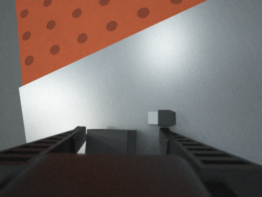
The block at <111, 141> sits 0.128 meters from the camera.
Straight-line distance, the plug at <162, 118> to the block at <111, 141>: 0.057 meters.
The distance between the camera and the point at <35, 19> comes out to 0.238 meters.
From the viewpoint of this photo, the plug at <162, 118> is 0.148 meters away.
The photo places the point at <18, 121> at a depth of 1.033 meters.
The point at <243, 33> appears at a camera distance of 0.161 meters.
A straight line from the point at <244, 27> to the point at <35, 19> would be 0.297 meters long.
